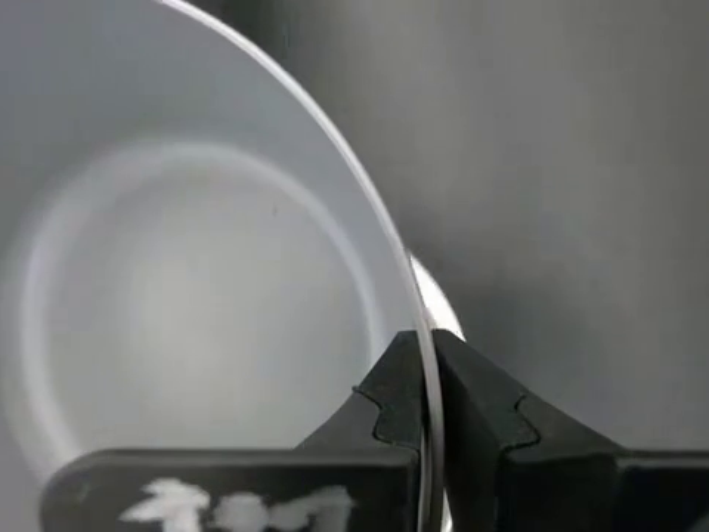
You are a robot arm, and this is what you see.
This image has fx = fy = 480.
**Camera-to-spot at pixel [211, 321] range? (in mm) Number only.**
157

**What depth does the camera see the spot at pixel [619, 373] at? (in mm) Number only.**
232

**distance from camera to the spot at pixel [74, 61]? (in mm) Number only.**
129

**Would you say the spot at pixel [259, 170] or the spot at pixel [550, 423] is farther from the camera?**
spot at pixel [259, 170]

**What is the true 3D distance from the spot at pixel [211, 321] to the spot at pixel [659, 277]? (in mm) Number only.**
210

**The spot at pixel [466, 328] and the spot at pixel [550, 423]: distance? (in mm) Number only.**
194

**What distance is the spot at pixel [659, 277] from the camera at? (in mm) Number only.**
229

